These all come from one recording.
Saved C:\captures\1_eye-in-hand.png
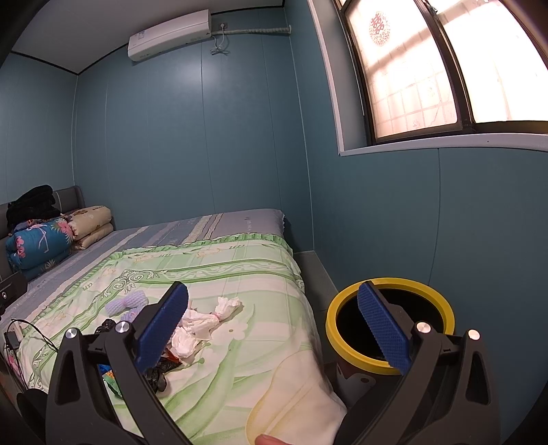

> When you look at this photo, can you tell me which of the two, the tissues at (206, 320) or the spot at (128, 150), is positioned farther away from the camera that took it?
spot at (128, 150)
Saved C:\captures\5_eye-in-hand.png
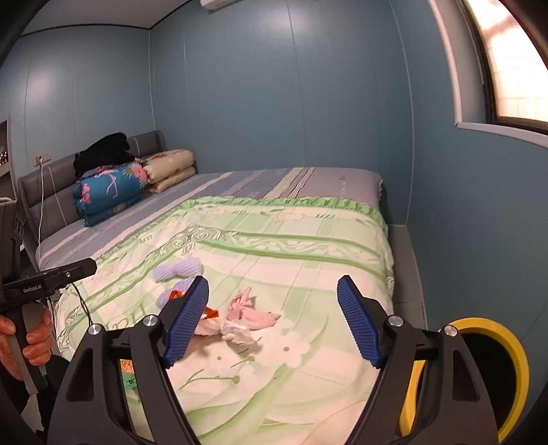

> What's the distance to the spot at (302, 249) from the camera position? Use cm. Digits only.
53.9
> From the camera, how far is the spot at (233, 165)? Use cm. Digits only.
196.6
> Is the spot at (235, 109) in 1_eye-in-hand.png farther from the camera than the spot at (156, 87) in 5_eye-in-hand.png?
no
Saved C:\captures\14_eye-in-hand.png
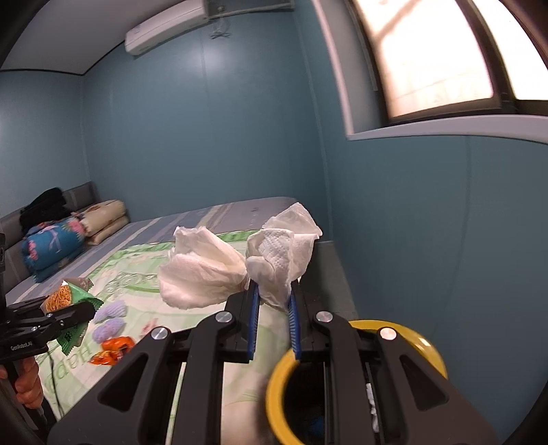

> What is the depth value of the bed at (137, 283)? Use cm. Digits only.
65.0
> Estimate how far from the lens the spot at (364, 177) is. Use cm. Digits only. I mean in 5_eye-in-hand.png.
125.0
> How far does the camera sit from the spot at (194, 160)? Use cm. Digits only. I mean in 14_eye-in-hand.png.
169.9
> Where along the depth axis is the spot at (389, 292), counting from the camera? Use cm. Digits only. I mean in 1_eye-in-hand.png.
43.8
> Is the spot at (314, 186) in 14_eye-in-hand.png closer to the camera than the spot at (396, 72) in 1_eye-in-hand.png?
no
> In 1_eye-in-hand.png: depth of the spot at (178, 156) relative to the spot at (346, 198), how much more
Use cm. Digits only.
72.6
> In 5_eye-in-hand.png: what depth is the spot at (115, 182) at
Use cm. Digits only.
120.7
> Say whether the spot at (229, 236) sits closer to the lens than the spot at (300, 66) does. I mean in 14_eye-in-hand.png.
yes
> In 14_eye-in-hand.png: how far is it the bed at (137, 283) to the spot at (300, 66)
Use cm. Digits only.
179.4
